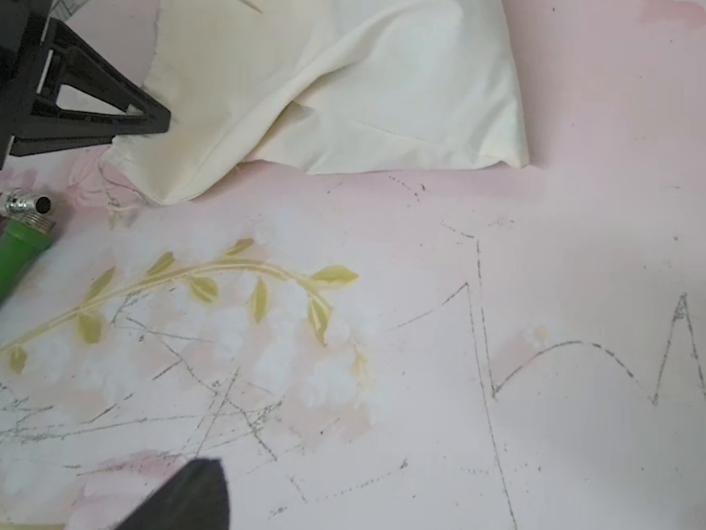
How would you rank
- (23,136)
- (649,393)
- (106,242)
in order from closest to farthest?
(649,393)
(23,136)
(106,242)

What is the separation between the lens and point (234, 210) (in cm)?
39.2

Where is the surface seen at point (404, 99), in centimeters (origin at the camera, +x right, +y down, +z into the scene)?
(3.1, -9.2, 31.4)

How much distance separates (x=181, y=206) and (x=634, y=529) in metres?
0.335

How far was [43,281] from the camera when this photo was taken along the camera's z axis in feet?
1.434

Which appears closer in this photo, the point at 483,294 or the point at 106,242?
the point at 483,294

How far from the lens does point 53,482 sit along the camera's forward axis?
0.352 meters

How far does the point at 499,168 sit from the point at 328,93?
0.120m

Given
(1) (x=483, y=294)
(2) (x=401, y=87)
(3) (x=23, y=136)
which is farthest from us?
(3) (x=23, y=136)

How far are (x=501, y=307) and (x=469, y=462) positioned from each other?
0.069 m

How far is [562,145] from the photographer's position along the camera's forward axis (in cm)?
29.9

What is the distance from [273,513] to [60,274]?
0.244 metres

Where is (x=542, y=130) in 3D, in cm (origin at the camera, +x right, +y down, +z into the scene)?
(11.7, -7.7, 31.0)

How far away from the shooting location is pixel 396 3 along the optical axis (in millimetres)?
310

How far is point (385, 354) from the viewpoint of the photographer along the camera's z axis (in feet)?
0.967

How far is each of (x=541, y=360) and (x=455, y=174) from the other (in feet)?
0.393

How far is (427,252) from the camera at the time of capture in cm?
31.0

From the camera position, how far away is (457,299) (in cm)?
28.9

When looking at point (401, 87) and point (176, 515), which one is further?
point (401, 87)

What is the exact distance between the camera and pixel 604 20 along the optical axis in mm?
325

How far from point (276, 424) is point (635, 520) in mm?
176

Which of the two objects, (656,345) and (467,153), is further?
(467,153)

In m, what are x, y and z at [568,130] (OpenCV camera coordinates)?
(0.130, -0.075, 0.302)
